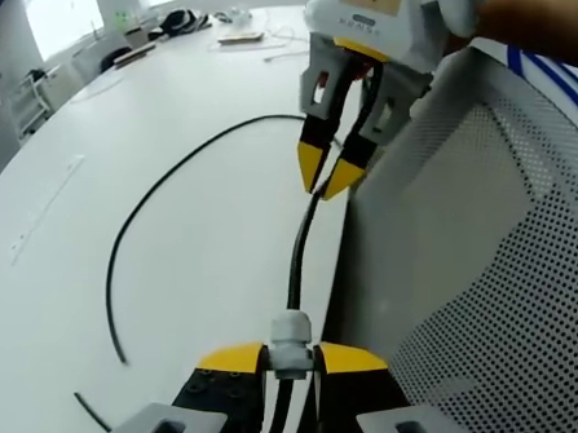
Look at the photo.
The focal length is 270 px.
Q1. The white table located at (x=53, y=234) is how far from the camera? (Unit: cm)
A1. From the viewpoint of this photo, the white table located at (x=53, y=234) is 35.4 centimeters away.

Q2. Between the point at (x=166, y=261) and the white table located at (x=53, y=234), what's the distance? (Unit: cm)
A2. As the crow flies, the point at (x=166, y=261) to the white table located at (x=53, y=234) is 27.6 centimeters.

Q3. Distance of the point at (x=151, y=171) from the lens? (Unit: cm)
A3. Looking through the camera, the point at (x=151, y=171) is about 41.8 centimeters away.

